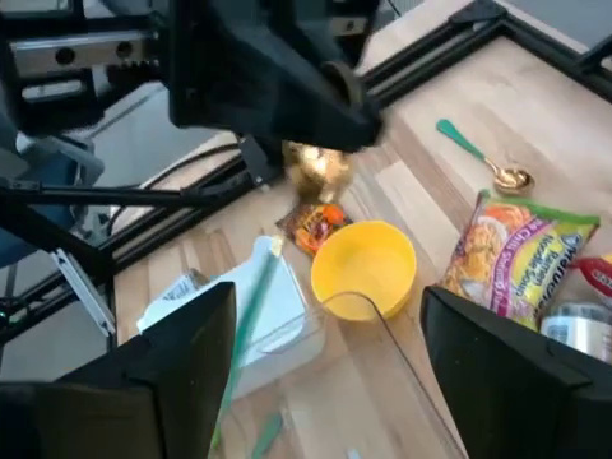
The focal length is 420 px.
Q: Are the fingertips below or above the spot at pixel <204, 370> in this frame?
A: above
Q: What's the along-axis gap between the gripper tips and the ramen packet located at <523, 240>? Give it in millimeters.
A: approx. 276 mm
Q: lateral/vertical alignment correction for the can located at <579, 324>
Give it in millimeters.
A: right by 222 mm; down by 132 mm
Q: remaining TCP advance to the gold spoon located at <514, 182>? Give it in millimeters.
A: approx. 360 mm
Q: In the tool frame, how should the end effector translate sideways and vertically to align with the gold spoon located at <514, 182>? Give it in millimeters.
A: right by 240 mm; down by 57 mm
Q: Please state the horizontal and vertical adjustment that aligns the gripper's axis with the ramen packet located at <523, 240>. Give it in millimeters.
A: right by 214 mm; down by 93 mm
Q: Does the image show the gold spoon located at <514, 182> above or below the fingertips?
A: above
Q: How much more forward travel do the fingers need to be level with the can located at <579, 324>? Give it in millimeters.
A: approx. 189 mm
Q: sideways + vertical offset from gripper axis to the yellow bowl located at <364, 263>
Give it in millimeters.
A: right by 74 mm; down by 153 mm
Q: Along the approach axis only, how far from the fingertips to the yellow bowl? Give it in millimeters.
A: approx. 351 mm
